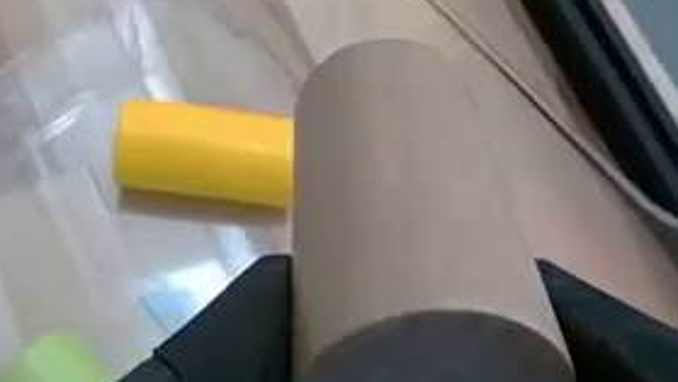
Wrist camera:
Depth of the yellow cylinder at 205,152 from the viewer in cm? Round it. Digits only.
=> 25
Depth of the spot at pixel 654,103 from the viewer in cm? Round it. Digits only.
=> 31
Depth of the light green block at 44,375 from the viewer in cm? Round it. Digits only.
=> 22
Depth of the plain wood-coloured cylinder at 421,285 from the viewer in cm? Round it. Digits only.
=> 8
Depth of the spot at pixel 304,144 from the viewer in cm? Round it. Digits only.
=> 11
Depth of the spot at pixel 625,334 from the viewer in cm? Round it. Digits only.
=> 8
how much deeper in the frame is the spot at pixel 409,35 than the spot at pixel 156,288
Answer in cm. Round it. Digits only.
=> 5
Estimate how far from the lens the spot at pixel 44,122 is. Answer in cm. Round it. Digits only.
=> 27
